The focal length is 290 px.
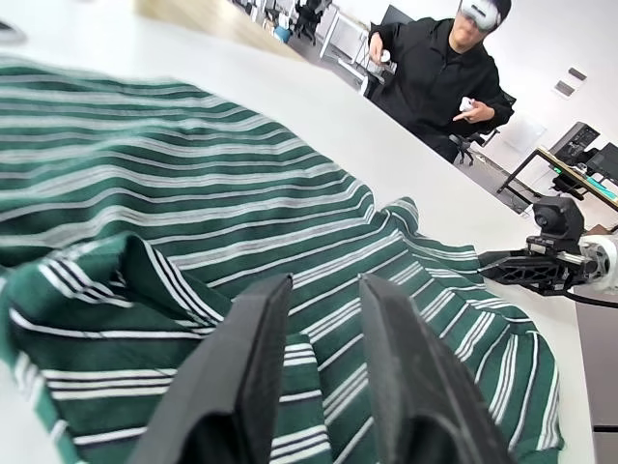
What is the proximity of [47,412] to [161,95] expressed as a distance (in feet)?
0.958

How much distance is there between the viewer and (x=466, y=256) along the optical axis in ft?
1.155

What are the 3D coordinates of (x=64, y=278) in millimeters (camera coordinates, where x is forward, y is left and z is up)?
(127, 109, -11)

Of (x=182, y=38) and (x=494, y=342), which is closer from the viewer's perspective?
(x=494, y=342)

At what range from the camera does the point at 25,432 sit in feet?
0.347

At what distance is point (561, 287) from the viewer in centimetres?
33.2

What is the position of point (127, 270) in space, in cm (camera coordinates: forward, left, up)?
(14.8, 9.5, -0.9)

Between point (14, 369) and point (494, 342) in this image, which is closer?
point (14, 369)

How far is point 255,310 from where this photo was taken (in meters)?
0.071

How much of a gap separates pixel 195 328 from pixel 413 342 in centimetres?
12.1

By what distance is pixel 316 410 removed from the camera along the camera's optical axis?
0.499 feet

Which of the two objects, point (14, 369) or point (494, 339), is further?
point (494, 339)

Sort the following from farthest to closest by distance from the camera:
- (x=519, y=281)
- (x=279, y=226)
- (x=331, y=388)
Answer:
(x=519, y=281)
(x=279, y=226)
(x=331, y=388)

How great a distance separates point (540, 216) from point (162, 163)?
40.7 cm

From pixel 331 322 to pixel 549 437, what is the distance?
181 mm

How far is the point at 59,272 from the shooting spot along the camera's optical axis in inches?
4.99

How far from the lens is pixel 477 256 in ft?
1.170

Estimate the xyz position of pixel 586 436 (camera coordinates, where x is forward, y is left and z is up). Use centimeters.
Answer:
(24.4, -23.2, -15.7)

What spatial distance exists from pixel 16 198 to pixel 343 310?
202 millimetres

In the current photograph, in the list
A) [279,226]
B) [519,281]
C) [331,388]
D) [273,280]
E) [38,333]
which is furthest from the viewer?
[519,281]

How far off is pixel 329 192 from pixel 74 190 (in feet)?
0.702

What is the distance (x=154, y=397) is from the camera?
125 millimetres

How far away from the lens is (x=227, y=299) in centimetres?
17.0
